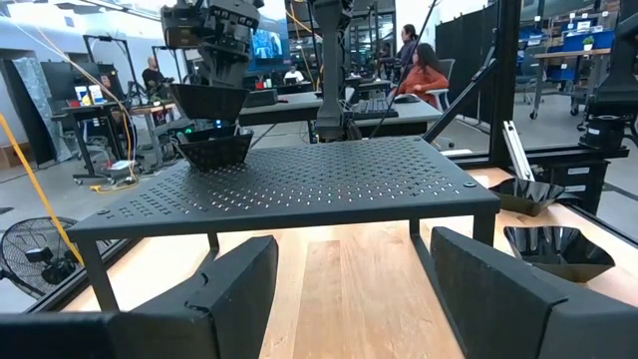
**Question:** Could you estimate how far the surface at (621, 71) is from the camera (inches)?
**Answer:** 27.4 inches

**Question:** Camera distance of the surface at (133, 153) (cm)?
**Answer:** 410.9 centimetres

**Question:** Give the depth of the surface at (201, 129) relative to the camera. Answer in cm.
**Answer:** 40.9 centimetres

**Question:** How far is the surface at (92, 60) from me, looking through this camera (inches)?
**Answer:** 143.9 inches

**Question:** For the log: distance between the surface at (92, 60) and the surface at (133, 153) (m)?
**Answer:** 1.137 metres

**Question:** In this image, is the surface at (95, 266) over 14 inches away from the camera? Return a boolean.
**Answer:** false

